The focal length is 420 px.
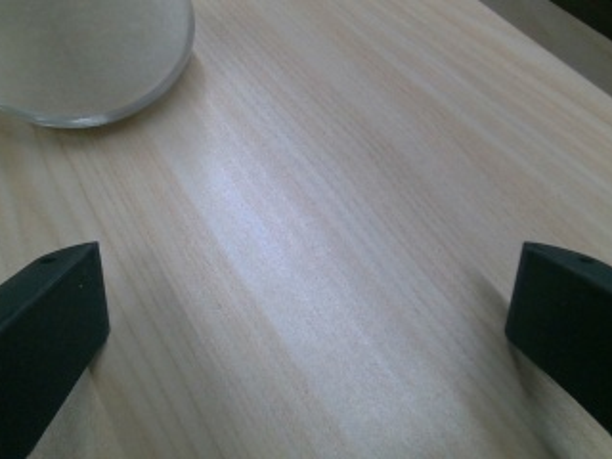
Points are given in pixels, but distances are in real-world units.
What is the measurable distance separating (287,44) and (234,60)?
2.3 centimetres

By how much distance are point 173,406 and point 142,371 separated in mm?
12

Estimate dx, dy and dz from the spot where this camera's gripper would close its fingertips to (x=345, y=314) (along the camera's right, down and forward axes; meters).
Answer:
(0.012, 0.017, 0.004)

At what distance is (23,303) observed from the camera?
0.195ft

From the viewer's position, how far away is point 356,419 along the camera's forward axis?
0.104 meters

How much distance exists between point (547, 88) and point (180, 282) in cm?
15.6

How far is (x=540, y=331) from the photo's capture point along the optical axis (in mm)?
86

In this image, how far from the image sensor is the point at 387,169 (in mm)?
143

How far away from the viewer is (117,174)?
0.131m

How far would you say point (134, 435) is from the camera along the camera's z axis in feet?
0.315

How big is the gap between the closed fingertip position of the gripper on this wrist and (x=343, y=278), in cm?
1.7

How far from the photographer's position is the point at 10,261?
112mm

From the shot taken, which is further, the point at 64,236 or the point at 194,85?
the point at 194,85

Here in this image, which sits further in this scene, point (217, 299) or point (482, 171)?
point (482, 171)

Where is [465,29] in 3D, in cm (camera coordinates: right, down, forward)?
(6.8, -8.5, 18.3)

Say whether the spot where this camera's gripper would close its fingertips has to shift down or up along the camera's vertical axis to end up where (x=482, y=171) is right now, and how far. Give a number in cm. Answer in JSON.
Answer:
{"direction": "up", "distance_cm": 2.6}

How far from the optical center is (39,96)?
0.119m

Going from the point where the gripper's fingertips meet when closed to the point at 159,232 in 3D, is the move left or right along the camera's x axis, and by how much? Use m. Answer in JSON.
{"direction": "left", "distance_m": 0.043}

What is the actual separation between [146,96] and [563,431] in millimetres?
147

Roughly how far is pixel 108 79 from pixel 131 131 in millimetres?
21

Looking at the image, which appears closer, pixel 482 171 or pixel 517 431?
pixel 517 431

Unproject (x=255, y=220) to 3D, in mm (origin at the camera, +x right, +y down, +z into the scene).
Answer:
(-16, -3, 128)

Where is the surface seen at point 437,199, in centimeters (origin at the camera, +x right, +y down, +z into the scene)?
(4.2, -1.0, 13.9)

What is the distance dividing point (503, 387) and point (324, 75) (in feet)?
0.396

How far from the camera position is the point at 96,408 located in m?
0.098

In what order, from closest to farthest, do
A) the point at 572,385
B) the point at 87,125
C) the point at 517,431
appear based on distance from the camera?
1. the point at 572,385
2. the point at 517,431
3. the point at 87,125

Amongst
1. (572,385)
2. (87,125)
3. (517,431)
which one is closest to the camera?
(572,385)
